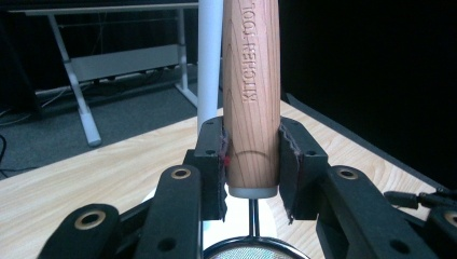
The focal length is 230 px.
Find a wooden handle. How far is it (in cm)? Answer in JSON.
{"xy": [251, 15], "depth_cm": 9.4}
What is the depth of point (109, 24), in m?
1.53
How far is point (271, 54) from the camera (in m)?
0.10
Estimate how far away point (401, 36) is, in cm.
86.4
